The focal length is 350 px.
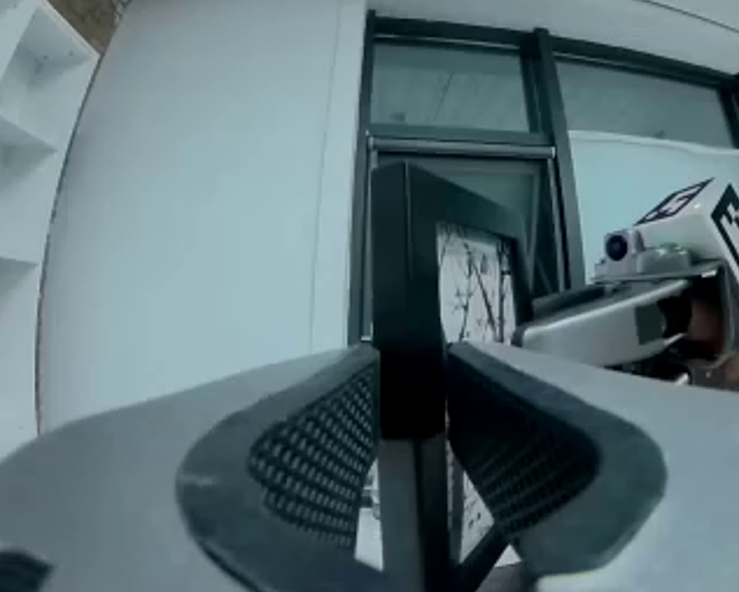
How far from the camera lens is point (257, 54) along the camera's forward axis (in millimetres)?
1153

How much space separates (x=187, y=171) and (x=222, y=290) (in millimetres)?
449

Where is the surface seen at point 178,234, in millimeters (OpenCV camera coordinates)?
(-669, -182, 1165)

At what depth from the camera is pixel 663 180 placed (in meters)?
1.512

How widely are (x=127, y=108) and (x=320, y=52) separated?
836 mm

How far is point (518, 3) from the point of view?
1.225 m

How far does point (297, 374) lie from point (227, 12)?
5.599 ft

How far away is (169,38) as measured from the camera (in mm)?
1147

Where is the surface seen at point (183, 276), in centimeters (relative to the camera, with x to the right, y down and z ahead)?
(-63.3, -4.0, 116.7)

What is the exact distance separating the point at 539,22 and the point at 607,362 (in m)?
2.031

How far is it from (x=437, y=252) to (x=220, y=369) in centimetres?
119.7

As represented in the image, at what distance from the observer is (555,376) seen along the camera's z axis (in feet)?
0.289

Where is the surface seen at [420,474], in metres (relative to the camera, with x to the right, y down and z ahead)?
(0.016, 0.062, 0.123)

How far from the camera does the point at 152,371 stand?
3.842 feet

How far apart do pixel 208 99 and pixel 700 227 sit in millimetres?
1476

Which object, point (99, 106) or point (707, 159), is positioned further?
point (707, 159)

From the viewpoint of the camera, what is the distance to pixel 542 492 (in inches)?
3.17

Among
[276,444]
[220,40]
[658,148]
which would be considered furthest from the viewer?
[658,148]

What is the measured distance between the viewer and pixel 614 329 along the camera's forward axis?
0.502ft

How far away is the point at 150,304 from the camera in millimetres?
1168

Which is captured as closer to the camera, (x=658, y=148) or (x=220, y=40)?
(x=220, y=40)

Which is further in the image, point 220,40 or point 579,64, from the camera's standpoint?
point 579,64

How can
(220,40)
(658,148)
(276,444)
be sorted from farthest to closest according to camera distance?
(658,148)
(220,40)
(276,444)
